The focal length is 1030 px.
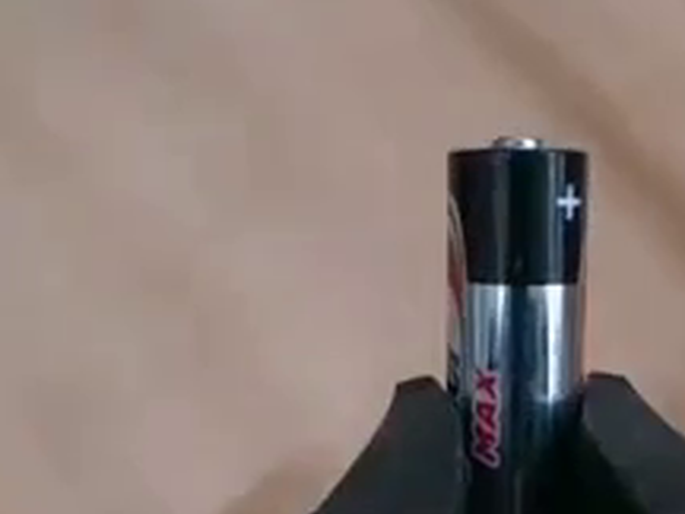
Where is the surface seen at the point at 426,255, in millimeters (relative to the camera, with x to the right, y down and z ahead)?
(21, 0, 255)

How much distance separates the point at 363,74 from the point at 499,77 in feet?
0.114

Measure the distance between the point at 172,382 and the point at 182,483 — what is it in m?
0.026

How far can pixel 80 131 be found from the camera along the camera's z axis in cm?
27.9

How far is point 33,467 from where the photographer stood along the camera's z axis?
10.71 inches

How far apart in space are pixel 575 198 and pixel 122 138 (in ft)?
0.653

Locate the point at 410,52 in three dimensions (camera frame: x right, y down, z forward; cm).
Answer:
(1.8, -5.2, 26.1)

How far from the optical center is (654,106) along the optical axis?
245 millimetres

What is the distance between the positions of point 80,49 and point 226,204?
0.060 m

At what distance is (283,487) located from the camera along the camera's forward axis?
0.843 ft

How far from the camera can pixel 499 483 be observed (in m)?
0.094

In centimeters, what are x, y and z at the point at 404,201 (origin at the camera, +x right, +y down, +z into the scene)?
(1.6, -1.4, 25.7)

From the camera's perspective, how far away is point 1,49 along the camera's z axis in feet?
0.940

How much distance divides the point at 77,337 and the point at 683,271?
0.506ft

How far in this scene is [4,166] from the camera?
28.3cm

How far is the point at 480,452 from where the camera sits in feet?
0.311

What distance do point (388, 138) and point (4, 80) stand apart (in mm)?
108

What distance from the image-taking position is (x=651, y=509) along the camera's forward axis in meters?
0.074
